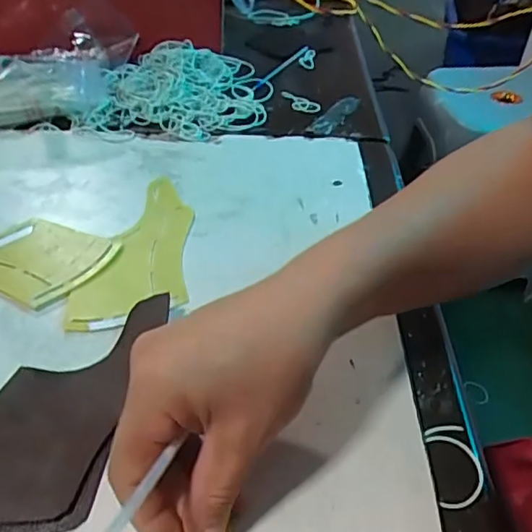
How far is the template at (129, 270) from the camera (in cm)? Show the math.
Edge pixels: (173, 184), (66, 330)
Real size ≈ 12.9 cm
Size in pixels = sqrt((173 - 66)^2 + (330 - 184)^2) = 181 px
Focal length ≈ 540 px
Depth = focal length * real size / size in pixels = 540 * 12.9 / 181 = 38.5 cm
